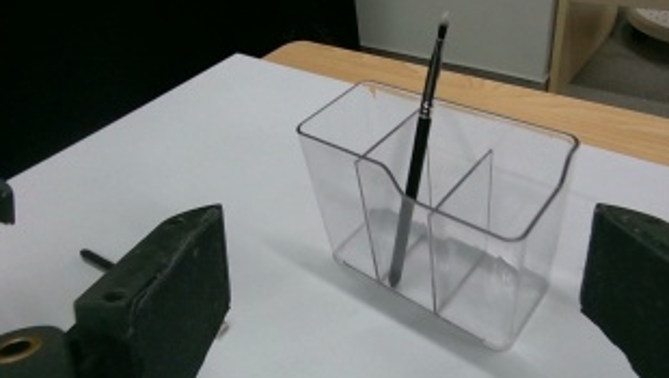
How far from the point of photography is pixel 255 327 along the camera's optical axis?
0.923 ft

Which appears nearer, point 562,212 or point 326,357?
point 562,212

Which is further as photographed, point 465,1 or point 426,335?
point 465,1

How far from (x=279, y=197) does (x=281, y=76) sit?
0.21m

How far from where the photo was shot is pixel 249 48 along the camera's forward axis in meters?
1.64

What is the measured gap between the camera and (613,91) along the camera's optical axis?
4.843 feet

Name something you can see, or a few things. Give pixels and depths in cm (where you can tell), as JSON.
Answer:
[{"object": "clear plastic organizer", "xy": [495, 234]}, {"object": "thin black makeup brush", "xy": [413, 178], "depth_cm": 25.8}]

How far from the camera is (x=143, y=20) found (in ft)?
4.43

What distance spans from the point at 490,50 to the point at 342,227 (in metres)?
1.41

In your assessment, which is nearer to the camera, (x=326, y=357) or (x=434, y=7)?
(x=326, y=357)

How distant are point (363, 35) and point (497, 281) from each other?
170.8cm

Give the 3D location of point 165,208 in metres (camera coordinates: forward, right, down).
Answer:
(0.386, -0.135, 0.016)

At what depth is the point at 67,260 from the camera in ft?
1.18

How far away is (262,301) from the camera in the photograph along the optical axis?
0.30 metres

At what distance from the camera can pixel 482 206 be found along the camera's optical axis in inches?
9.90

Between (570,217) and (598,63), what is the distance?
1605 mm

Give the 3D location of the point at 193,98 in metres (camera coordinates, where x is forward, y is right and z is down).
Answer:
(0.533, -0.155, -0.100)

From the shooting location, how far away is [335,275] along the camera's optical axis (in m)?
0.30
